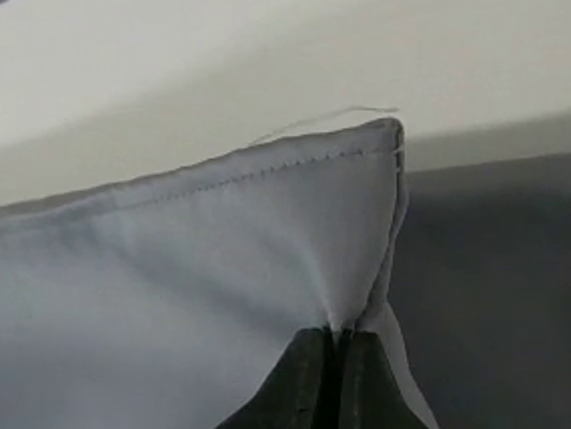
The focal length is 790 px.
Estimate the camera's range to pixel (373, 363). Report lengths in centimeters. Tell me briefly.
The z-distance from the camera to pixel (373, 363) is 12 cm.

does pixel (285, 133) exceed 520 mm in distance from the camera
no

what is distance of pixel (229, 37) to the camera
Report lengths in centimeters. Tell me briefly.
The range from the camera to pixel (229, 37) is 33 cm.

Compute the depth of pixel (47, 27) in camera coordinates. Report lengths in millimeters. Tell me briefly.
From the viewpoint of this photo, pixel (47, 27) is 399 mm away.

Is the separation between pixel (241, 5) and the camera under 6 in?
no

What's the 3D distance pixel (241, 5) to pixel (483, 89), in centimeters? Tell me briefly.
The vector from pixel (241, 5) to pixel (483, 89) has a length of 11 cm.

